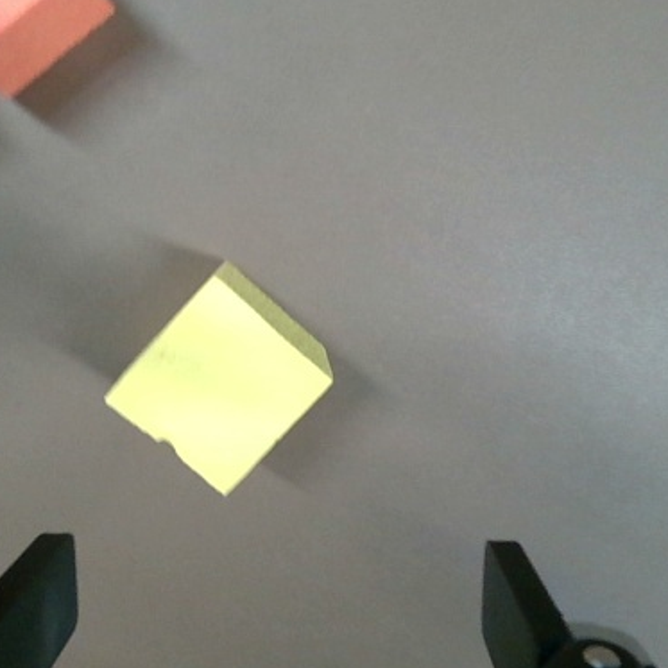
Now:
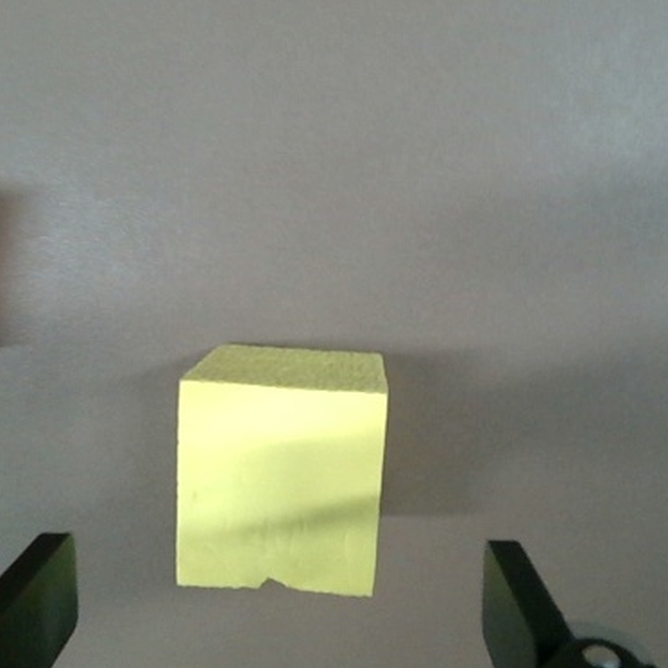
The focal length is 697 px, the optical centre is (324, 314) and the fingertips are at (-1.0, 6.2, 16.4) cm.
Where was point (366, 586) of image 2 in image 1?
[225, 487]
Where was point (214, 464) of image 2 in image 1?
[193, 343]
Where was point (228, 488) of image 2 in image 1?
[189, 364]
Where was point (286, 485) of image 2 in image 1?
[227, 390]
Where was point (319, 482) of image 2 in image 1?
[249, 403]
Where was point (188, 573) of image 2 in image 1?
[117, 398]
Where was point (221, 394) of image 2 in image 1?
[232, 302]
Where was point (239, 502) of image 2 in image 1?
[188, 378]
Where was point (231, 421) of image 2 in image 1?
[226, 324]
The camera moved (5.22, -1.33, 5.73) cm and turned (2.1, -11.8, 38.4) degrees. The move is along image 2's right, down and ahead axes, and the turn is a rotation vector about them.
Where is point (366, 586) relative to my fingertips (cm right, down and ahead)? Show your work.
In image 1: (225, 487)
Lens distortion: small
With the camera's turn undone = (225, 487) rotated by (-2.1, 11.8, -38.4) degrees = (498, 492)
Parallax in x = 498 − 366 = 132 px
Pixels from centre = 498 − 324 = 174 px
Depth = (focal length × move right − pixels from centre × move ahead) / parallax = (697 × 5.22 − 174 × 5.73) / 132 = (3638.34 − 997.02) / 132 = 2641.32 / 132 = 20.0 cm
Right of the camera = (x − centre x) × depth / focal length = (366 − 324) × 20.0 / 697 = 1.2 cm
Down from the camera = (y − centre y) × depth / focal length = (586 − 314) × 20.0 / 697 = 7.8 cm
From the fingertips = (right, down, depth) − fingertips = (1.2, 7.8, 20.0) − (-1.0, 6.2, 16.4) = (2.2, 1.6, 3.6) cm
Would the fingertips close on that exact spot? no
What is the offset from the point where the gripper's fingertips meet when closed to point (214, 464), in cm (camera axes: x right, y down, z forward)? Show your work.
In image 1: (193, 343)
Lens distortion: small
With the camera's turn undone = (193, 343) rotated by (-2.1, 11.8, -38.4) degrees = (381, 395)
Parallax in x = 381 − 214 = 167 px
Pixels from centre = 381 − 324 = 57 px
Depth = (focal length × move right − pixels from centre × move ahead) / parallax = (697 × 5.22 − 57 × 5.73) / 167 = (3638.34 − 326.61) / 167 = 3311.73 / 167 = 19.8 cm
Right of the camera = (x − centre x) × depth / focal length = (214 − 324) × 19.8 / 697 = -3.1 cm
Down from the camera = (y − centre y) × depth / focal length = (464 − 314) × 19.8 / 697 = 4.3 cm
From the fingertips = (right, down, depth) − fingertips = (-3.1, 4.3, 19.8) − (-1.0, 6.2, 16.4) = (-2.1, -1.9, 3.4) cm
Would the fingertips close on that exact spot? no
